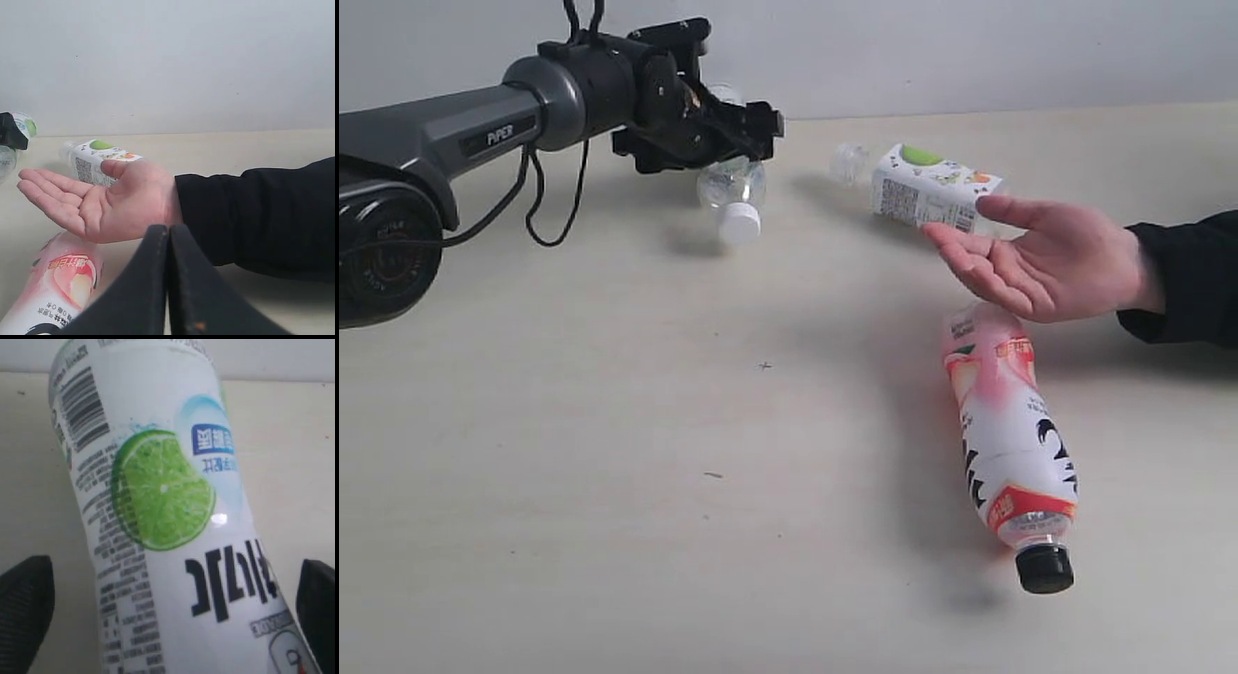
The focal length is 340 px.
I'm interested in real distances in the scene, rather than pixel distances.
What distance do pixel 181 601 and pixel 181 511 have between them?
2.5cm

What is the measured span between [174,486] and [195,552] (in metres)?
0.020

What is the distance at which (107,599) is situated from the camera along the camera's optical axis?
0.104m

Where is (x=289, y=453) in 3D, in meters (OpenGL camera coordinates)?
(0.071, 0.031, -0.197)

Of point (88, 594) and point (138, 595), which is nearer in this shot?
point (138, 595)

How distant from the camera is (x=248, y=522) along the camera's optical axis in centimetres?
11.1

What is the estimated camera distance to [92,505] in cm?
11.2

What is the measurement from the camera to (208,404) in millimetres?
117

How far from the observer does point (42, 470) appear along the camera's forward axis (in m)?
0.165

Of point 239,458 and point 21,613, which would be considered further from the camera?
point 239,458

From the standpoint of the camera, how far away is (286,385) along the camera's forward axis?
0.707 ft

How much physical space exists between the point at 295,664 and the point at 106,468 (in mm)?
77

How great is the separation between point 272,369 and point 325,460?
63 mm

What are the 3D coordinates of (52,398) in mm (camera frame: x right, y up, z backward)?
(-42, 40, -127)

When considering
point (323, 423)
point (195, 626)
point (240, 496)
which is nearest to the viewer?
point (195, 626)

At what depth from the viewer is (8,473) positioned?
6.35 inches

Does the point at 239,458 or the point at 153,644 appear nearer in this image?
the point at 153,644

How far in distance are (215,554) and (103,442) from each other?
0.162 feet

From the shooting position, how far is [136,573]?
0.322 feet

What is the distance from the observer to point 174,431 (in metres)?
0.108

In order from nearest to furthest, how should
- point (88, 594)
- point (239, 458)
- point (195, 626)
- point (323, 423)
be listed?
point (195, 626) → point (88, 594) → point (239, 458) → point (323, 423)

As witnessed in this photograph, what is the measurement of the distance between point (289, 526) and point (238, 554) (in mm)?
91

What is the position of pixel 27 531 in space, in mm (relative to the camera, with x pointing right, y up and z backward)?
(-61, -11, -154)
